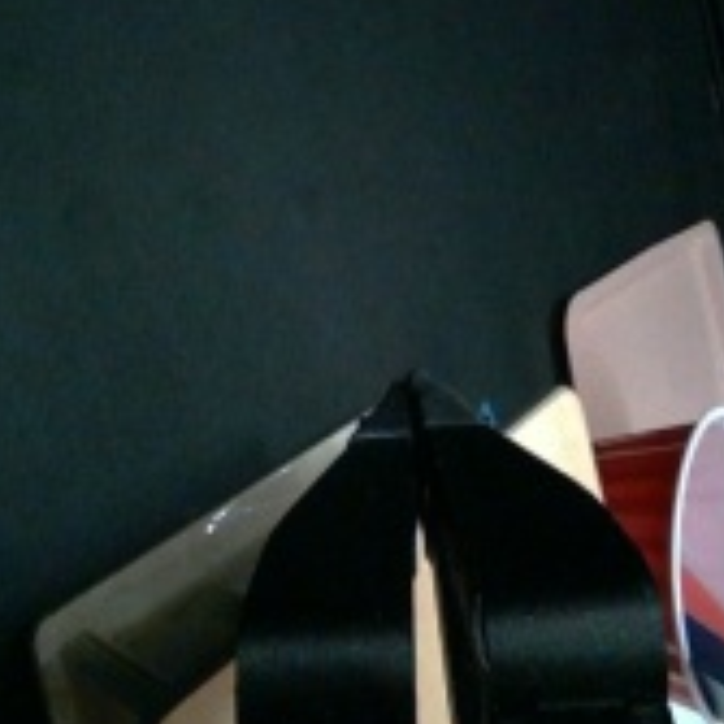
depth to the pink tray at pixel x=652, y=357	17.6 inches
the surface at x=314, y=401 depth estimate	11.2 inches
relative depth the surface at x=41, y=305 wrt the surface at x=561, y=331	-6.6 inches
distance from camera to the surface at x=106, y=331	9.3 inches
